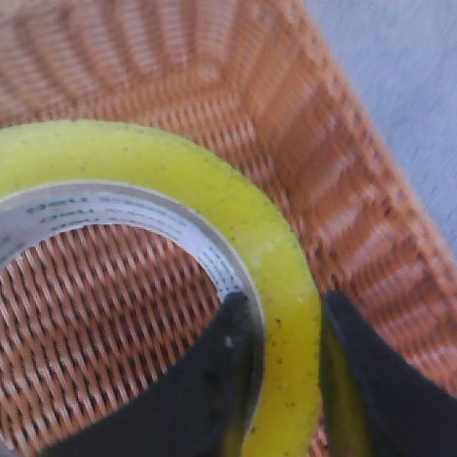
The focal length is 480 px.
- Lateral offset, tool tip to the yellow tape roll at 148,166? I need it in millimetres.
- 31mm to the left
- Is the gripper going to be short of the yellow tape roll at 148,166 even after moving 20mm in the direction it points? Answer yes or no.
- no
